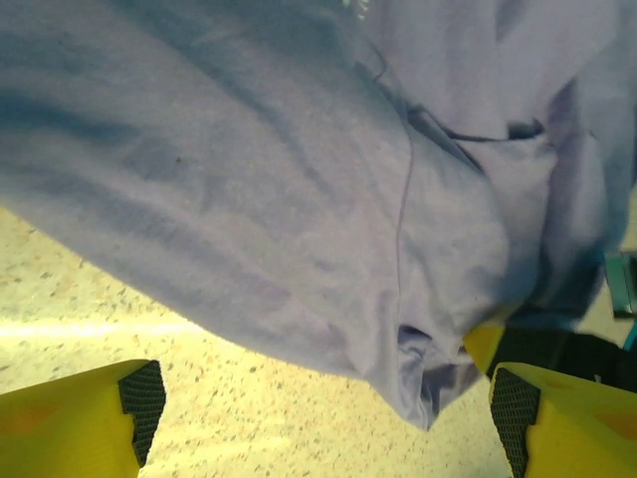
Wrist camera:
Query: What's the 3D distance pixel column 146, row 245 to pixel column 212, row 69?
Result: 76 millimetres
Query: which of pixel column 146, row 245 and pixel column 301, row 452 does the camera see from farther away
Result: Pixel column 301, row 452
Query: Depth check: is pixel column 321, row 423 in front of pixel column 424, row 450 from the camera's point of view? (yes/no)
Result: Yes
